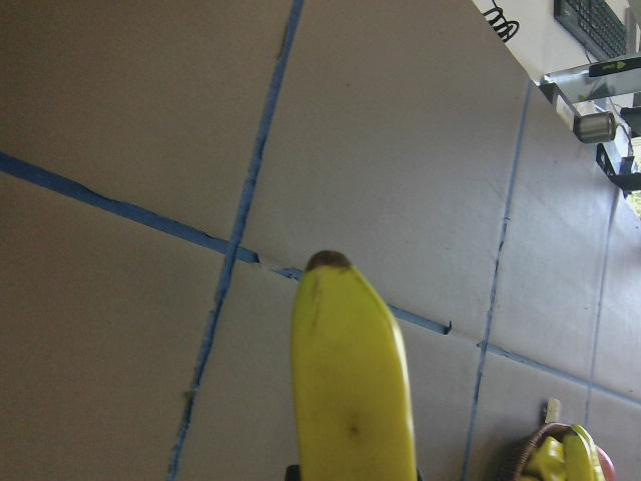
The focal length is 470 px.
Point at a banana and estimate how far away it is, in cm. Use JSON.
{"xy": [355, 426], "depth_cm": 11.7}
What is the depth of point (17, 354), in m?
0.276
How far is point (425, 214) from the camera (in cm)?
58.0
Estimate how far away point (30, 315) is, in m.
0.280
